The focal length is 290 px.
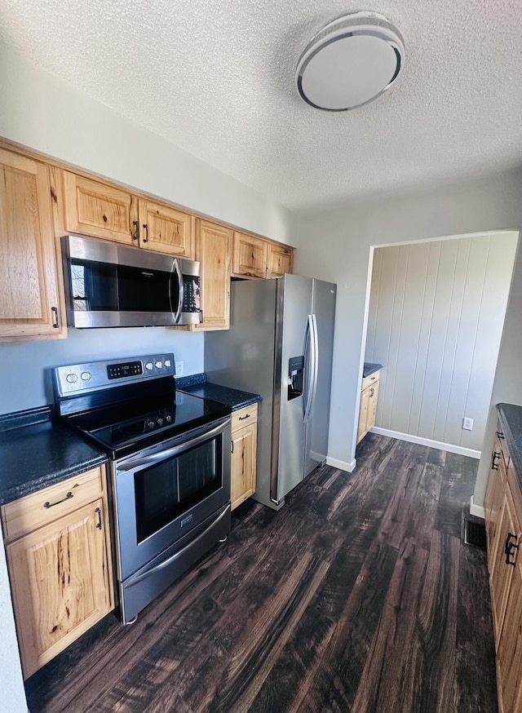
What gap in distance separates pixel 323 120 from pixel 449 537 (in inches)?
108

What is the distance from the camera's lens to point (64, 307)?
142cm

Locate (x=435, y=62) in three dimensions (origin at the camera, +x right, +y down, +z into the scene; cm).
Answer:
(66, -111, 110)

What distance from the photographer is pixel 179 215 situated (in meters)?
1.87

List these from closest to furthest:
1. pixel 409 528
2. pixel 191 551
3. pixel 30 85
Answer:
pixel 30 85 < pixel 191 551 < pixel 409 528

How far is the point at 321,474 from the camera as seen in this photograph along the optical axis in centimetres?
287

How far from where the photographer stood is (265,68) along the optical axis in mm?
1153

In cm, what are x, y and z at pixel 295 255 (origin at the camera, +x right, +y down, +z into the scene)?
(35, -103, 299)

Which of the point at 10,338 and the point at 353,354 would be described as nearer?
the point at 10,338

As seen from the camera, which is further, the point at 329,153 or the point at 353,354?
the point at 353,354

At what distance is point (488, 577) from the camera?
1.77 metres

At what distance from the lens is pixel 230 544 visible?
6.56 ft

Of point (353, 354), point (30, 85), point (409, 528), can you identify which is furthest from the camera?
point (353, 354)

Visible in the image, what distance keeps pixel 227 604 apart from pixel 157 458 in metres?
0.92

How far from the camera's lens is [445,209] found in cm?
219

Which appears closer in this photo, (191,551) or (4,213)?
(4,213)

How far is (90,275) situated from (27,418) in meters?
0.85

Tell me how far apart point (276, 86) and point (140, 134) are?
0.79 metres

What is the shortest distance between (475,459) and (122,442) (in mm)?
3572

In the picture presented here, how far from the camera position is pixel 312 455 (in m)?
2.74

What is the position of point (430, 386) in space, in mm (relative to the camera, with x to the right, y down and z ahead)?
(1994, 351, 3453)

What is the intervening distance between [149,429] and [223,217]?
4.98ft

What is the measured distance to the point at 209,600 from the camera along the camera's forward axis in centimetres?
162
